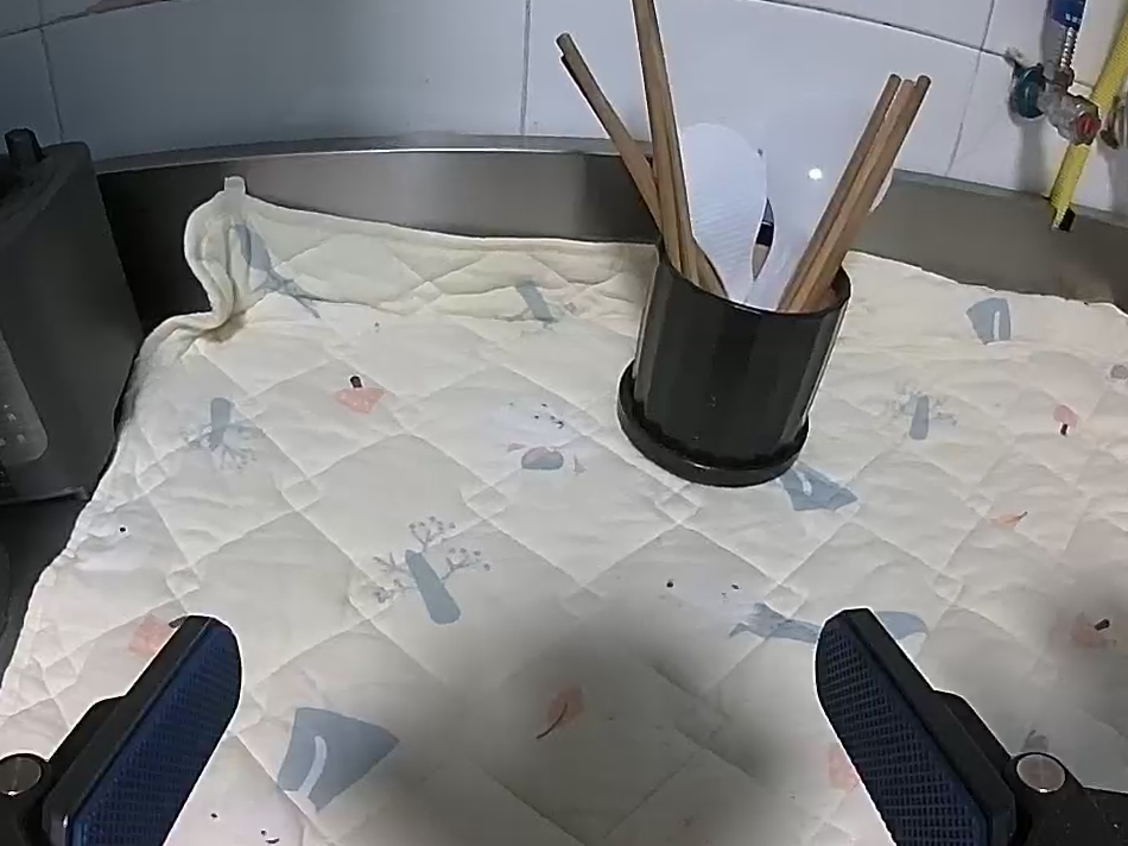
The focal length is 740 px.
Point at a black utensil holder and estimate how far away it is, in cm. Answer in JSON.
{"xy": [723, 379], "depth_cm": 34.6}
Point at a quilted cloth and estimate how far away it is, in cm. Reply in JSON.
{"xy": [525, 834], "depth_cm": 24.3}
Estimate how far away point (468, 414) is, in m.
0.417
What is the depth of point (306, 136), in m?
0.445
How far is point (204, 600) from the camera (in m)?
0.310
